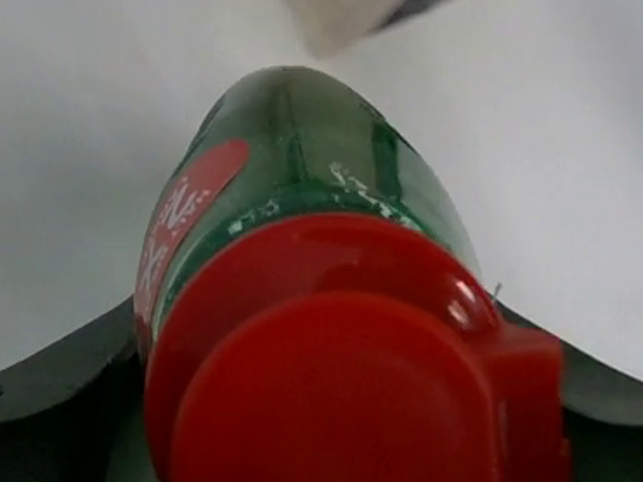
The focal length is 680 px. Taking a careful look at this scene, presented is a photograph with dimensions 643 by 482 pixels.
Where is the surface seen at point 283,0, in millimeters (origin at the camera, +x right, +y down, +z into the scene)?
(-19, -120, 328)

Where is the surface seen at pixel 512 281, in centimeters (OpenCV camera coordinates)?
(10.6, 2.2, 37.8)

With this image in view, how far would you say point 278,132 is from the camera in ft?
0.305

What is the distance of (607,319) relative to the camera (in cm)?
40.9

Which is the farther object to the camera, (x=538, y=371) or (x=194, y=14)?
(x=194, y=14)

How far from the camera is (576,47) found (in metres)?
0.425

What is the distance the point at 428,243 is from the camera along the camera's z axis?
7.0 centimetres

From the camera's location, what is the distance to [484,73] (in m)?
0.386

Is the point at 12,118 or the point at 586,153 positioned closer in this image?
the point at 12,118

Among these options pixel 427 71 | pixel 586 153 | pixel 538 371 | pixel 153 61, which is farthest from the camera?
pixel 586 153

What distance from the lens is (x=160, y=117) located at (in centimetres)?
29.4

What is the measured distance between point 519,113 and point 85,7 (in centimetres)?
24.7

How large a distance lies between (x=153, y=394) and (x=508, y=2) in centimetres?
39.2

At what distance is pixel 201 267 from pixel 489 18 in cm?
36.6

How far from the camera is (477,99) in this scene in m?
0.380

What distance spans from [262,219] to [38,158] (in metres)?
0.226

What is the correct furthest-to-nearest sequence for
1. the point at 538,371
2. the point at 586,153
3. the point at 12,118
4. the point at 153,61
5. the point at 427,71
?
the point at 586,153 > the point at 427,71 > the point at 153,61 > the point at 12,118 > the point at 538,371

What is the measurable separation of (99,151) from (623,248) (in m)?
0.319

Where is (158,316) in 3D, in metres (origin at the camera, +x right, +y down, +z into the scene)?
(-0.019, 0.009, 0.082)

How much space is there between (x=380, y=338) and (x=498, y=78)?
36.1 centimetres

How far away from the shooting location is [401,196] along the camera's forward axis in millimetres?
81

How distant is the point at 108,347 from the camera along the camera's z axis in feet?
0.302
